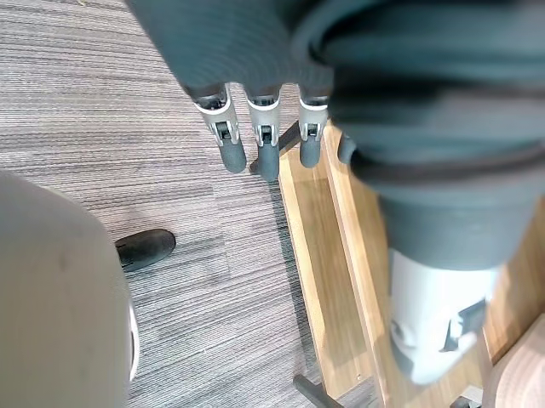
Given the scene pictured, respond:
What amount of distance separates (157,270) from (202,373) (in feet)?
0.739

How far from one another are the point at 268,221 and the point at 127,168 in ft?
1.031

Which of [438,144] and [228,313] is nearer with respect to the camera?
[438,144]

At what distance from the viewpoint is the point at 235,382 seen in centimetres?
54.2

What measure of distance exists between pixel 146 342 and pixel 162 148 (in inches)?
14.95

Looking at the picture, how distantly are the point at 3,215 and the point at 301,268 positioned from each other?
0.473 meters

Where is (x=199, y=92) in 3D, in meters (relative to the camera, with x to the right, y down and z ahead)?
(-0.031, -0.046, 0.100)

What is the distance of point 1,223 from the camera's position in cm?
12.0

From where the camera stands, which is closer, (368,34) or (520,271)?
(368,34)

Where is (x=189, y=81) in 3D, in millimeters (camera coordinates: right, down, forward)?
(-29, -41, 82)

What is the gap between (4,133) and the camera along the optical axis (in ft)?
1.394

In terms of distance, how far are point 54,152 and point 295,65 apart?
561mm

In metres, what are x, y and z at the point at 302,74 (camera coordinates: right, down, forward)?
(0.006, -0.037, 0.070)

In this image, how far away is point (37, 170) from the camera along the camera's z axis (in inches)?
17.32

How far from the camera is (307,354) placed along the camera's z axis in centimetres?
62.4

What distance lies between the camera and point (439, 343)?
6.5 centimetres

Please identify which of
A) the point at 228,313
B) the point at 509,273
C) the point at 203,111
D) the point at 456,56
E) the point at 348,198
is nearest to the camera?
the point at 456,56

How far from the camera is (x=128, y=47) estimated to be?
1.731ft

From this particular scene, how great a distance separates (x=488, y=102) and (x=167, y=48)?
7.5 cm

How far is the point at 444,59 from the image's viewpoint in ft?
0.129

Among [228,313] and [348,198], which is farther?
[228,313]

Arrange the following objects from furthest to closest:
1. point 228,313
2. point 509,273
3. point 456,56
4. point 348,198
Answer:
1. point 228,313
2. point 348,198
3. point 509,273
4. point 456,56

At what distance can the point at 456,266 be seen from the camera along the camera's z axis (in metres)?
0.053
